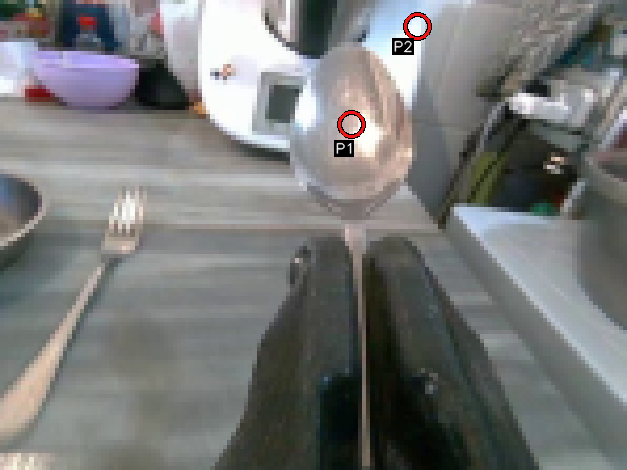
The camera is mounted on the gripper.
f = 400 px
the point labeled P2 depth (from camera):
54 centimeters.
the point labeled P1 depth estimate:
13 centimeters.
